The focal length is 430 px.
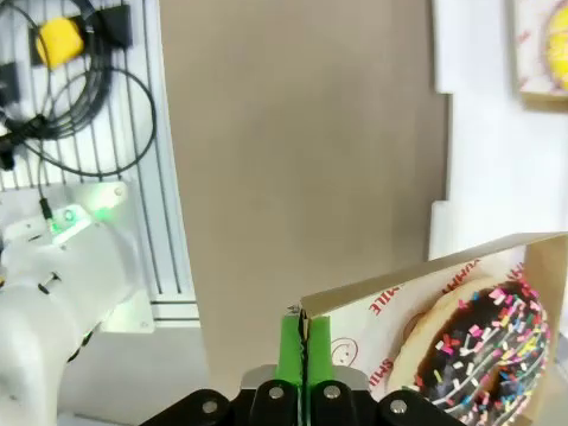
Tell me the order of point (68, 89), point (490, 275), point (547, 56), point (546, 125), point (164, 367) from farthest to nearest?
point (164, 367) > point (68, 89) > point (546, 125) > point (547, 56) > point (490, 275)

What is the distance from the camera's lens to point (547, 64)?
0.340 m

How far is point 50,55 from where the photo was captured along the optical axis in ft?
1.525

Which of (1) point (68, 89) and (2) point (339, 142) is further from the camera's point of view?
(1) point (68, 89)

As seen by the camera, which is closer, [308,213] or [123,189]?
[308,213]

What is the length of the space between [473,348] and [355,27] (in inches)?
11.50

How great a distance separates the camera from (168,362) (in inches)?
57.14

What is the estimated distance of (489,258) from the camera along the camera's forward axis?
0.184 meters

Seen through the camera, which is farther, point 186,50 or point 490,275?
point 186,50

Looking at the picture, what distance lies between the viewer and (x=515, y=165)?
0.382 metres

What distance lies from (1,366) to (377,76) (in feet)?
1.483

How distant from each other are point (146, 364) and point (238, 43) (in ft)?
4.545

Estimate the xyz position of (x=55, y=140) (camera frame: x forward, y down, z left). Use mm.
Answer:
(537, -102, 318)

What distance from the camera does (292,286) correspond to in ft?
1.452

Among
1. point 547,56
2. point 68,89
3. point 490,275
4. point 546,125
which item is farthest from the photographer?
point 68,89

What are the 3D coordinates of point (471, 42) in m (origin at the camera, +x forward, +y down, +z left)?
(0.344, -0.155, -0.169)

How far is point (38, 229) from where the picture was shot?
1.778 feet

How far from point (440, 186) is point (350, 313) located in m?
0.281

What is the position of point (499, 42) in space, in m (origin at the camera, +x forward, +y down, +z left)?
(0.342, -0.159, -0.198)

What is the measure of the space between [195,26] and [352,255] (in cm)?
26.7

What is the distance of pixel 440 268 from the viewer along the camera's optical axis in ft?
0.563

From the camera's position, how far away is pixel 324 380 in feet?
0.358

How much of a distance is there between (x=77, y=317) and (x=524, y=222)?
50.0cm
